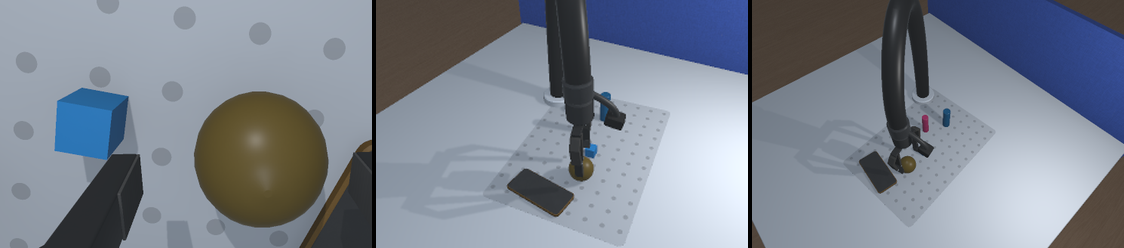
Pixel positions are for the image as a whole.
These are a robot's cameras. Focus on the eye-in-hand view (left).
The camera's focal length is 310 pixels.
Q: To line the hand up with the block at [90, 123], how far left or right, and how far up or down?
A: left 0.067 metres, then up 0.009 metres
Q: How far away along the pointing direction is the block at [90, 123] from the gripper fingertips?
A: 0.027 metres
